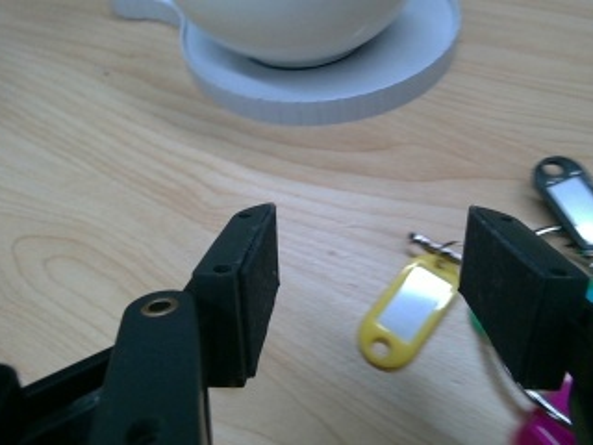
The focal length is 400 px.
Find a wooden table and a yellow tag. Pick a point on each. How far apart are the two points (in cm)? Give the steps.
Wooden table: pixel (86, 186), depth ≈ 19.4 cm
Yellow tag: pixel (404, 308), depth ≈ 14.8 cm
Difference across the image ≈ 15.4 cm
Depth difference = 19.4 - 14.8 = 4.6 cm
Straight-line distance = √(difference across the image² + depth difference²) = √(15.4² + 4.6²) = 16.1 cm
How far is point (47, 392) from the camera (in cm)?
6.1
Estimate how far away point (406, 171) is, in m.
0.187
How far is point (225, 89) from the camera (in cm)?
21.0
